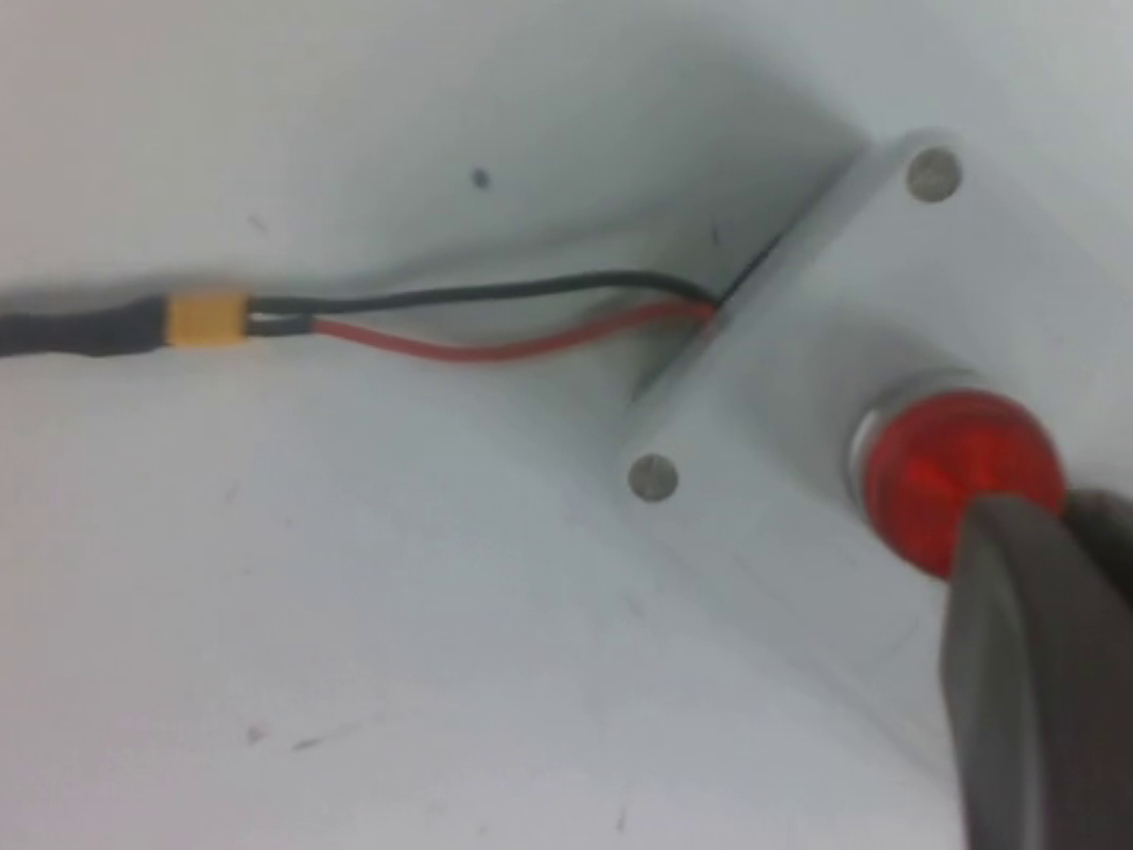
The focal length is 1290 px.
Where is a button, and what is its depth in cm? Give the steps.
Pixel: (943, 456)
Opposite edges: (865, 515), (1034, 416)
Span in pixels = √((1034 - 865)² + (515 - 416)²) = 196 px
True span ≈ 2.6 cm
Distance from the camera = focal length · true span / span in pixels = 1290 · 2.6 / 196 = 17.1 cm
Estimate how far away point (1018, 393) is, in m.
0.19
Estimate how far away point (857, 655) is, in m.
0.20
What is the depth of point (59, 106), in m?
0.27
